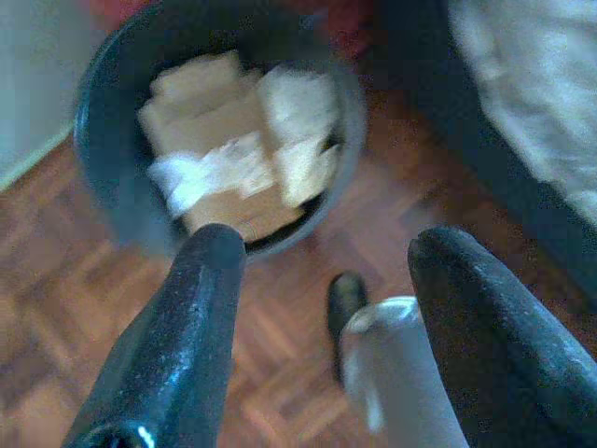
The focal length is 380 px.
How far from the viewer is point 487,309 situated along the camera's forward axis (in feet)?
0.220

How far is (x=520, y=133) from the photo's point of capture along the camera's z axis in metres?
0.452

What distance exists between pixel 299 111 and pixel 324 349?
0.397 m

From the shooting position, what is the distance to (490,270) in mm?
74

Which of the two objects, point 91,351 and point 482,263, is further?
point 91,351

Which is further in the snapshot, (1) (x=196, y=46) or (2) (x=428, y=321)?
(1) (x=196, y=46)

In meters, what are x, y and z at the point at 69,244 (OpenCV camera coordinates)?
(-0.421, 0.038, 0.693)

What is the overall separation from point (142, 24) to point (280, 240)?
0.906 ft

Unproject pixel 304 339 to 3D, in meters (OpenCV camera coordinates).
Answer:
(0.012, 0.200, 0.648)

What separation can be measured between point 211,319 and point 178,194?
0.481m

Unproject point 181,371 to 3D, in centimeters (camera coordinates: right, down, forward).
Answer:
(-1.7, 2.2, 5.6)

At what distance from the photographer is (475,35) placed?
414mm

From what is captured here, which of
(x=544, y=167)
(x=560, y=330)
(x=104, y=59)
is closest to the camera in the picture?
(x=560, y=330)

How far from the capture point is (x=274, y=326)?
0.653 metres

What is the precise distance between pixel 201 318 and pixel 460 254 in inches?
2.19

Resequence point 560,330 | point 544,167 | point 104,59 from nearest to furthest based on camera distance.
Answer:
point 560,330 → point 104,59 → point 544,167

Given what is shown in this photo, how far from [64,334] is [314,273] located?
0.465m

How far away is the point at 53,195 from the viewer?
2.307 feet

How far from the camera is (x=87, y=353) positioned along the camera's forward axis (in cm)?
67.1

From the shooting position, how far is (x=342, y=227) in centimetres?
65.9

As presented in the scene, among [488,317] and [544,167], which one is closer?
[488,317]

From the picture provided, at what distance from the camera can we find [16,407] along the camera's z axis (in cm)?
67.2

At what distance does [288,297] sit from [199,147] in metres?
0.297
